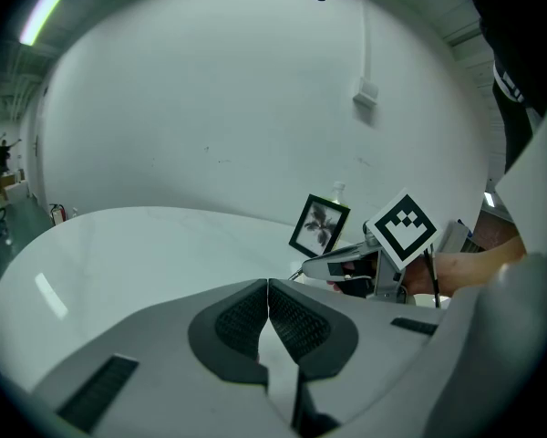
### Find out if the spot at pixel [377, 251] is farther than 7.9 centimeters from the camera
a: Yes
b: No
a

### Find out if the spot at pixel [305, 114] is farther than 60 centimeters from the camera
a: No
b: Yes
a

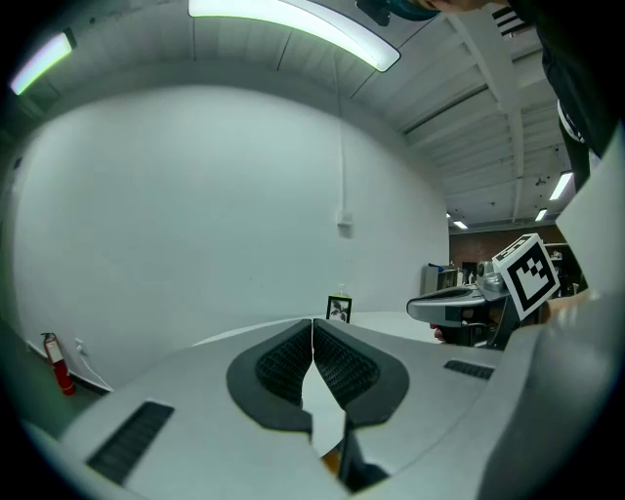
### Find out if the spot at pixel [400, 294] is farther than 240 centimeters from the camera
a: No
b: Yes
a

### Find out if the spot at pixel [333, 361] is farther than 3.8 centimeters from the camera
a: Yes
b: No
a

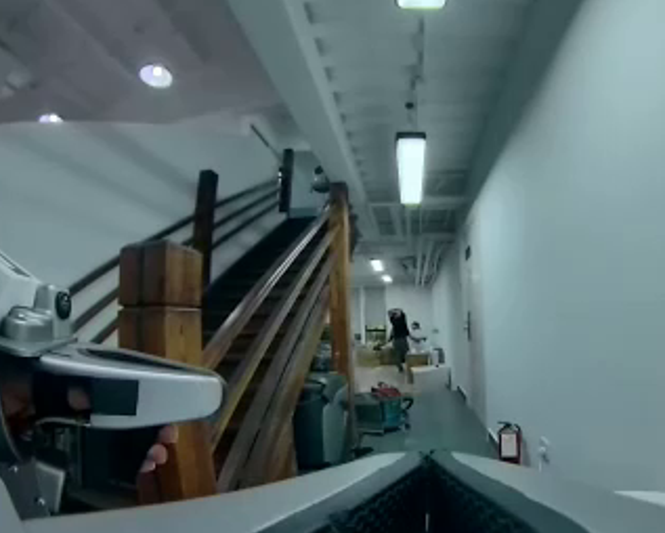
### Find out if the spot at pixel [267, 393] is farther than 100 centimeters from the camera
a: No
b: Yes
b

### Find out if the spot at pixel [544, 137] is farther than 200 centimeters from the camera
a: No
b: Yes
a

